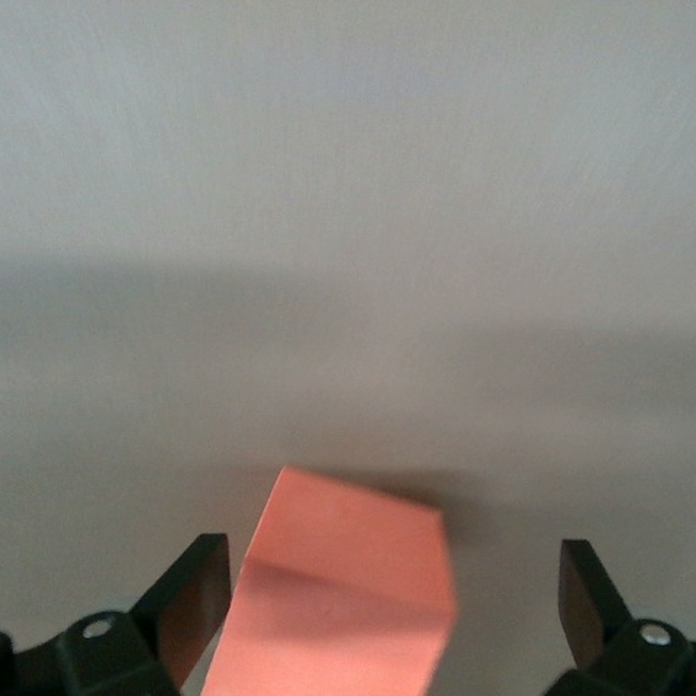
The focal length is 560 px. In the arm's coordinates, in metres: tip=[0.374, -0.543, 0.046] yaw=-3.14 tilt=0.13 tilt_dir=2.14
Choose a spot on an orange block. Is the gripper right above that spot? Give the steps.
Orange block: at (344, 602)
Where the gripper would land: (394, 534)
Error right in the picture ≈ -0.015 m
Error up in the picture ≈ -0.007 m
Picture right, in the arm's axes = (cos(yaw), sin(yaw)) = (cos(-3.14), sin(-3.14)) = (-1.000, -0.002)
Picture up, in the arm's axes = (-sin(yaw), cos(yaw)) = (0.002, -1.000)
Move = error right × picture right + error up × picture up = -0.015 × (-1.000, -0.002) + (-0.007) × (0.002, -1.000) = (0.015, 0.007) m
Target = tip + move = (0.374, -0.543) + (0.015, 0.007) = (0.389, -0.536) m
Distance to move = √(0.015² + 0.007²) = 0.017 m
Lined up (within 0.02 m)? 0.017 < 0.02, so yes
